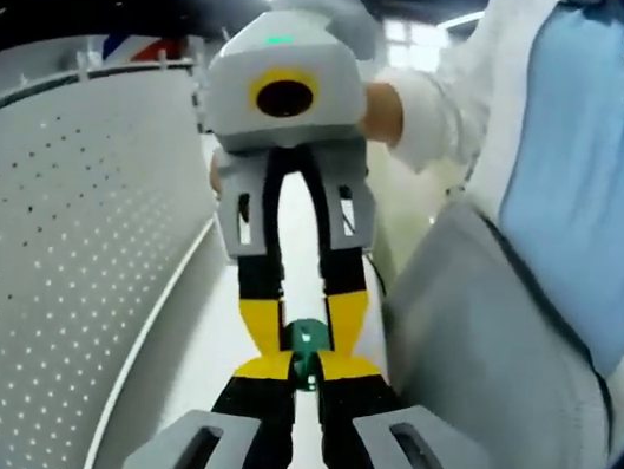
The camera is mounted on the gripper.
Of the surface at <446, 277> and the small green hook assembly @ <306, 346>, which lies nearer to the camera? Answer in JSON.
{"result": "small green hook assembly @ <306, 346>"}
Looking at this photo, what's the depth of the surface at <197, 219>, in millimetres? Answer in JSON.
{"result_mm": 516}
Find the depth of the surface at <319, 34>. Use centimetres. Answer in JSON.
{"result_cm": 7}
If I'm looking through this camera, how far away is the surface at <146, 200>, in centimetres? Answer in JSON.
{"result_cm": 34}
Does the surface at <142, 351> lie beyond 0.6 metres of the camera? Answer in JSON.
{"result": false}
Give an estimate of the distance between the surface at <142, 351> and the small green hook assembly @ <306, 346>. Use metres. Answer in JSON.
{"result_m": 0.33}
